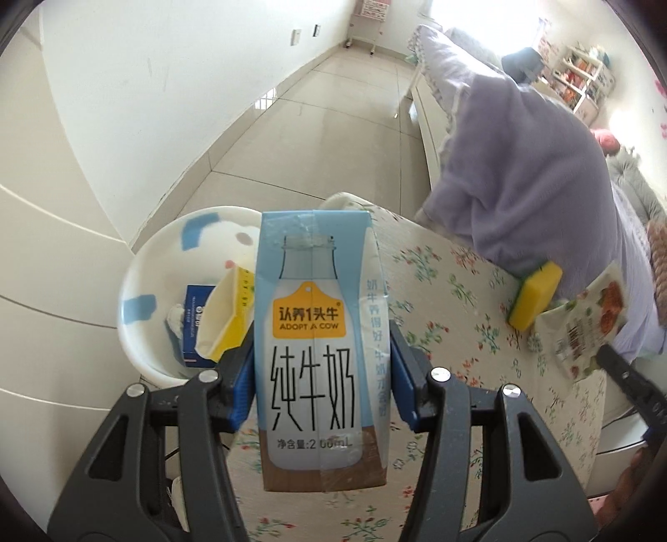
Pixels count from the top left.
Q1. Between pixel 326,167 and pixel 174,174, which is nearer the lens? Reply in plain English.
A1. Comparing how far pixel 174,174 and pixel 326,167 are from the camera, the nearer is pixel 174,174.

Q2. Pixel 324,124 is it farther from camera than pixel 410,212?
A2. Yes.

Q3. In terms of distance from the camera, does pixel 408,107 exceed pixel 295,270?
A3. Yes.

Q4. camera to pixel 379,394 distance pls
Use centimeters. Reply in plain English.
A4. In this image, the depth of pixel 379,394 is roughly 9 cm.

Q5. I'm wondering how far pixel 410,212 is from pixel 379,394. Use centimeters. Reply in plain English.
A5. As the crow flies, pixel 379,394 to pixel 410,212 is 74 cm.

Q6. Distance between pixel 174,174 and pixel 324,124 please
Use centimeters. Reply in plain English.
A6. The distance separating pixel 174,174 and pixel 324,124 is roughly 65 cm.

